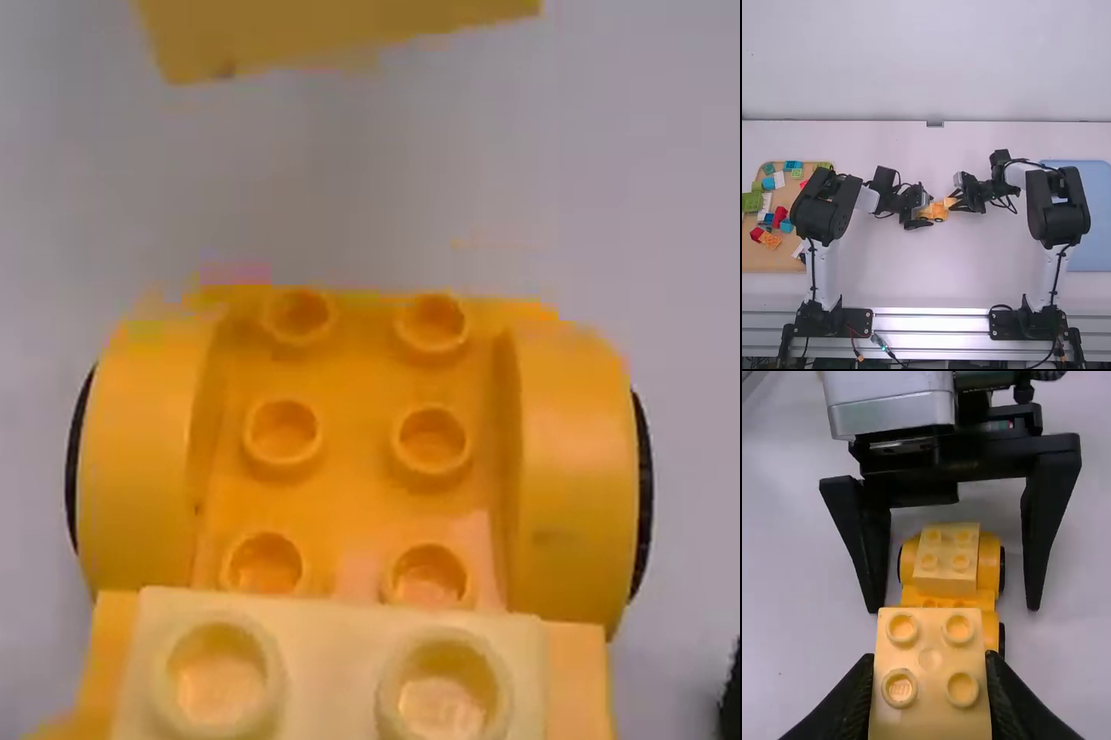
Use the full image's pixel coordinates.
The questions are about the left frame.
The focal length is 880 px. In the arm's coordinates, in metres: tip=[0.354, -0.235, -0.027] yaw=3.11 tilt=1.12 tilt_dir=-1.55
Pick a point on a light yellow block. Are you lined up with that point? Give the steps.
Light yellow block: at (320, 727)
Where the gripper would land if lowered straight down: (330, 683)
Error right in the picture ≈ 0.002 m
Error up in the picture ≈ -0.012 m
Picture right, in the arm's axes = (cos(yaw), sin(yaw)) = (cos(3.11), sin(3.11)) = (-1.000, 0.032)
Picture up, in the arm's axes = (-sin(yaw), cos(yaw)) = (-0.032, -1.000)
Move = error right * picture right + error up * picture up = 0.002 * (-1.000, 0.032) + (-0.012) * (-0.032, -1.000) = (-0.002, 0.012) m
Goal = tip + move = (0.354, -0.235) + (-0.002, 0.012) = (0.352, -0.223) m
Distance to move = sqrt((-0.002)^2 + 0.012^2) = 0.012 m
Lined up (within 0.02 m)? 0.012 < 0.02, so yes
